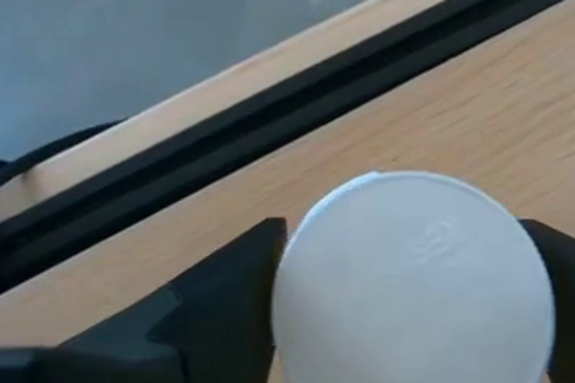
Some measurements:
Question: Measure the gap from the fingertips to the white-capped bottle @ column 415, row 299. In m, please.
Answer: 0.029 metres

